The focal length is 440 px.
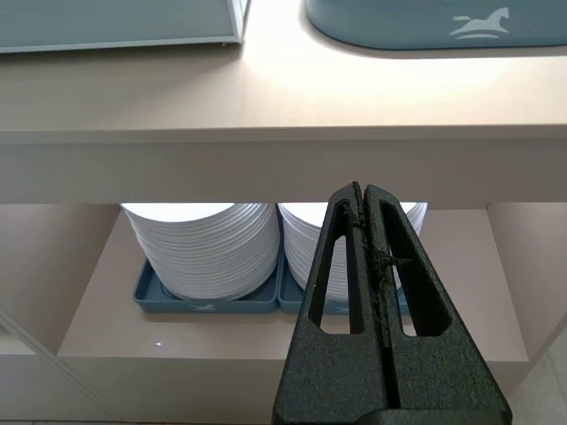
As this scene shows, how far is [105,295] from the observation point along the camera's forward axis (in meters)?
0.896

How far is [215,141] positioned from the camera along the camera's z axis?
398 millimetres

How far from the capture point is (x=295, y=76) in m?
0.432

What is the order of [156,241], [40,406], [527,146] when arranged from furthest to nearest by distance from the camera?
[40,406]
[156,241]
[527,146]

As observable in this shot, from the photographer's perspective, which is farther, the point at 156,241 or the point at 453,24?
the point at 156,241

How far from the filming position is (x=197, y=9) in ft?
1.437

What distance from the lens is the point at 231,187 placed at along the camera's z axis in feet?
1.450

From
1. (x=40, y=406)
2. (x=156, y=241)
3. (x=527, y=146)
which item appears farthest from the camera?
(x=40, y=406)

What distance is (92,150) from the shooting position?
0.421 m

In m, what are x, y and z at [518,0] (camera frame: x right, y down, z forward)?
(0.219, -0.198, 0.400)

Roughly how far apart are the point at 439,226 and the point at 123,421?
88.0cm

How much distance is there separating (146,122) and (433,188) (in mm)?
268

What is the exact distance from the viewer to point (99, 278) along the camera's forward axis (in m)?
0.921

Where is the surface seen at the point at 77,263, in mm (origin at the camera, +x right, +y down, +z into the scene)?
(-388, 98, 886)

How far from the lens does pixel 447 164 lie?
39.4 cm

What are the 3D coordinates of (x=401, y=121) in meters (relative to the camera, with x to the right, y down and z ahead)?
(0.100, -0.077, 0.371)

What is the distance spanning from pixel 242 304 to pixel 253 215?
0.598ft

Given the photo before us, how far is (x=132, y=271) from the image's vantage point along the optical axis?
3.034ft

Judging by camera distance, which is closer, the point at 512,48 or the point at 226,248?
the point at 512,48

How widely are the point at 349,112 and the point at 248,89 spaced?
0.100 meters

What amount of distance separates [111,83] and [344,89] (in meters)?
0.224

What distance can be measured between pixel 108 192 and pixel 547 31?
46.3 cm
